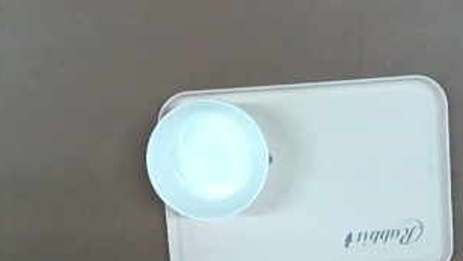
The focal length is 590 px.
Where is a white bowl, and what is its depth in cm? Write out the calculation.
Position in the image: (205, 147)
Opposite edges: (147, 159), (269, 159)
Size in pixels = 269 - 147 = 122 px
Physical size ≈ 12.0 cm
Depth = focal length · physical size / size in pixels = 590 · 12.0 / 122 = 58.0 cm
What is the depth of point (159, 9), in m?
0.610
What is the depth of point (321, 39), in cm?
61.5
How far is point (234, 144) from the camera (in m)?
0.600
